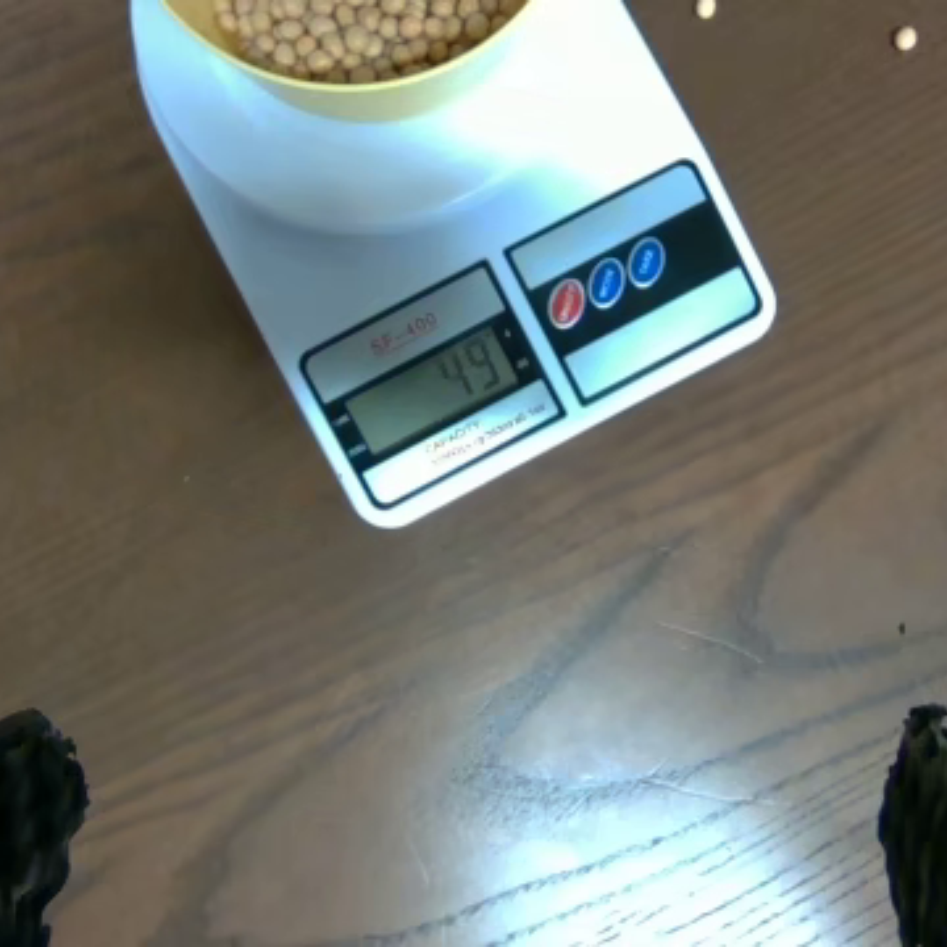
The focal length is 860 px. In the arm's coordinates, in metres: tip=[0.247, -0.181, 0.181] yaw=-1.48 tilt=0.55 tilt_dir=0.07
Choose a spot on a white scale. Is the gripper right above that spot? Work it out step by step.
White scale: at (656, 159)
Spot straight below the gripper: (480, 629)
Error right in the picture ≈ 0.055 m
Error up in the picture ≈ 0.150 m
Picture right, in the arm's axes = (cos(yaw), sin(yaw)) = (cos(-1.48), sin(-1.48)) = (0.091, -0.996)
Picture up, in the arm's axes = (-sin(yaw), cos(yaw)) = (0.996, 0.091)
Move = error right × picture right + error up × picture up = 0.055 × (0.091, -0.996) + 0.150 × (0.996, 0.091) = (0.154, -0.041) m
Goal = tip + move = (0.247, -0.181) + (0.154, -0.041) = (0.401, -0.222) m
Distance to move = √(0.154² + (-0.041)²) = 0.159 m
Lined up (within 0.02 m)? 0.159 ≥ 0.02, so no
